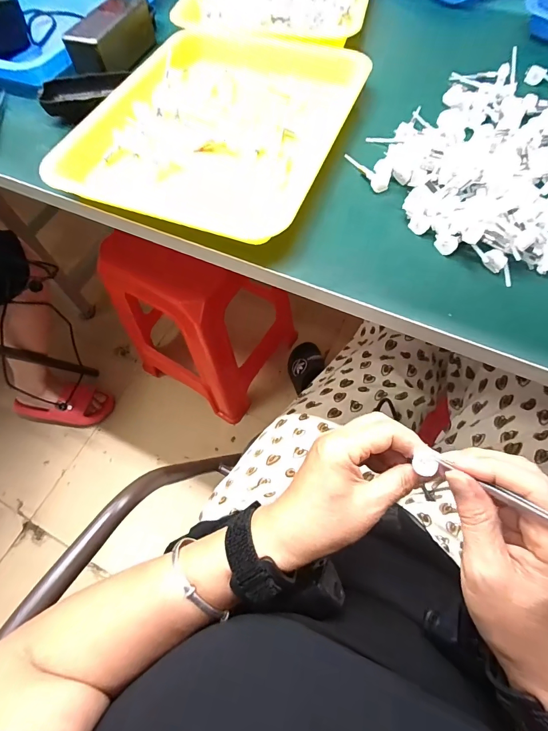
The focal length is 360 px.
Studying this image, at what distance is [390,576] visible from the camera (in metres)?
0.34

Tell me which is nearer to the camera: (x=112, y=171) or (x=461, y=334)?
(x=461, y=334)

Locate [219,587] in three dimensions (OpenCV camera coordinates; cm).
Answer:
(-3.7, 15.2, 24.8)

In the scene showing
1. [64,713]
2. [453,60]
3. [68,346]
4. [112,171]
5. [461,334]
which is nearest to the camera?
[64,713]

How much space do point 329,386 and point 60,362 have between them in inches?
31.36

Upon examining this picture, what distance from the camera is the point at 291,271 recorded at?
1.074 feet

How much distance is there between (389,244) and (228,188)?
183 mm

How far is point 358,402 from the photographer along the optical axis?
1.581 feet

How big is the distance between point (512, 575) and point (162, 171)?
45.5 centimetres

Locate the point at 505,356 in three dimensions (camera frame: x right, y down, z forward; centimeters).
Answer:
(19.0, -0.8, 29.6)

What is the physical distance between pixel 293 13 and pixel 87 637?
72.1 cm

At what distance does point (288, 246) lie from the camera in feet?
1.10

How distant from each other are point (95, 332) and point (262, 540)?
1.19 m

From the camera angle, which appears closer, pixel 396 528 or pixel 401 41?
pixel 396 528

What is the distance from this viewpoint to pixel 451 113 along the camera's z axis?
1.204 feet

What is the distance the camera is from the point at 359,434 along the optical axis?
0.839 ft

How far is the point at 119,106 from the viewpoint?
16.06 inches

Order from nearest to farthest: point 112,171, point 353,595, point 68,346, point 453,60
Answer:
point 353,595 < point 112,171 < point 453,60 < point 68,346

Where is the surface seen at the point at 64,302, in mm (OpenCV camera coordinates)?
(-666, -199, 1147)

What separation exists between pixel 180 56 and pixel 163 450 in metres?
0.86

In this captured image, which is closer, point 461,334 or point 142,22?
point 461,334

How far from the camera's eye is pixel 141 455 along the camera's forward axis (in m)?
1.02

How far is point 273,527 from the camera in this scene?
0.25m
